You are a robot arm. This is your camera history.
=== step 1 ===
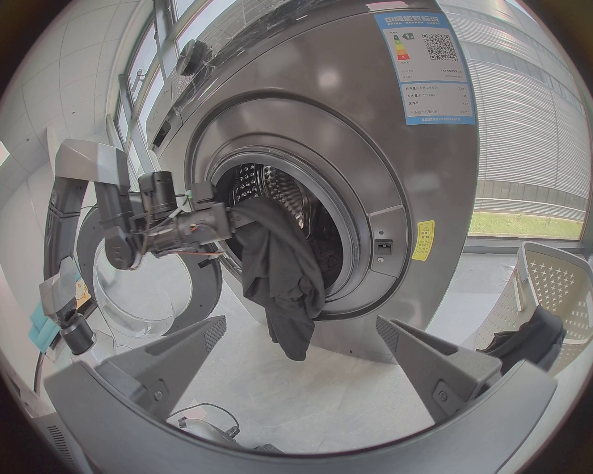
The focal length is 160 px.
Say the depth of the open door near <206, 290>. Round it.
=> 40 cm
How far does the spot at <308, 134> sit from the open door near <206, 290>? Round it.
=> 45 cm
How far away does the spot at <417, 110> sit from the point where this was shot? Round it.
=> 9 cm
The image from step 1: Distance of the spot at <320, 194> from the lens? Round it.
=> 19 cm
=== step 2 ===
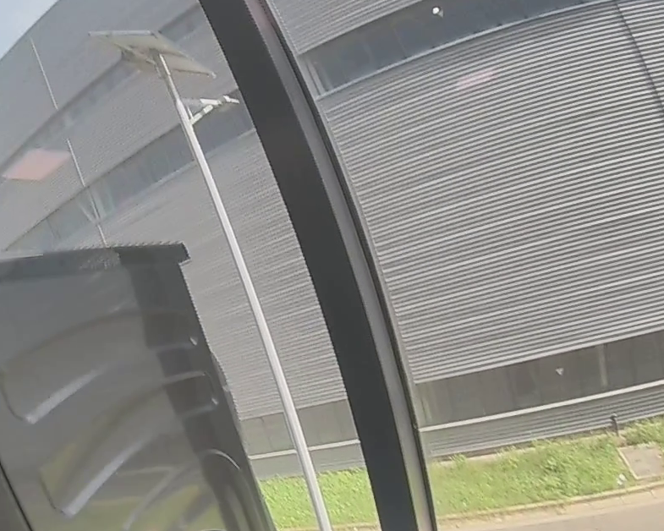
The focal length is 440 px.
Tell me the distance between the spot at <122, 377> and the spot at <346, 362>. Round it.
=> 37 cm
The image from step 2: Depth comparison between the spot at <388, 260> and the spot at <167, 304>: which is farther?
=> the spot at <388, 260>
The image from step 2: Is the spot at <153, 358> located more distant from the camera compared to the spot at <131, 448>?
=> yes
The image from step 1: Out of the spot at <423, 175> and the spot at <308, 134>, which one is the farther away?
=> the spot at <308, 134>
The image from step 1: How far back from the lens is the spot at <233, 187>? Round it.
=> 33 cm
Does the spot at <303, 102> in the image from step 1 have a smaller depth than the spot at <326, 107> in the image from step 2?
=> yes
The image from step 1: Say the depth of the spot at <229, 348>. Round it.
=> 58 cm
